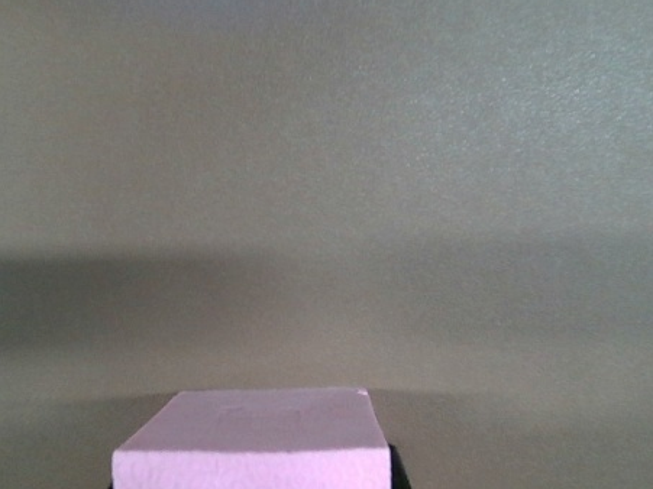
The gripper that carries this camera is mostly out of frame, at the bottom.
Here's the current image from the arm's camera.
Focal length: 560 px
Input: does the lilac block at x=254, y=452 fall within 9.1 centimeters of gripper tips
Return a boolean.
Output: true
